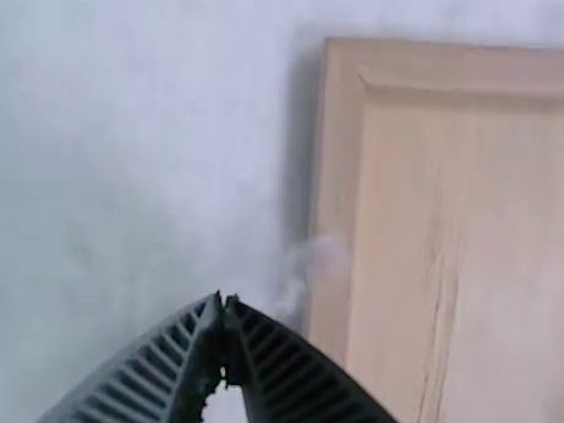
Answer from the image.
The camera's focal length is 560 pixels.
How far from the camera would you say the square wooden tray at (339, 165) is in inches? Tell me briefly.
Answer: Somewhere near 4.6 inches.
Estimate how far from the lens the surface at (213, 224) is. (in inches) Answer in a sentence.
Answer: The camera is 4.6 inches from the surface at (213, 224).
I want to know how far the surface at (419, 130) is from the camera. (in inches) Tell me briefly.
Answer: Estimated at 4.6 inches.
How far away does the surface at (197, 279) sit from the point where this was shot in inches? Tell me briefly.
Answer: 4.7 inches.
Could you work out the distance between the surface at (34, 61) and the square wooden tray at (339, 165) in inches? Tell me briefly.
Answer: Approximately 2.5 inches.
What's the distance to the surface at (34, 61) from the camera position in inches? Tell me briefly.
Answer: Somewhere near 4.2 inches.
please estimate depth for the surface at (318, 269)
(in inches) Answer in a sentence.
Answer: The depth is 4.8 inches.
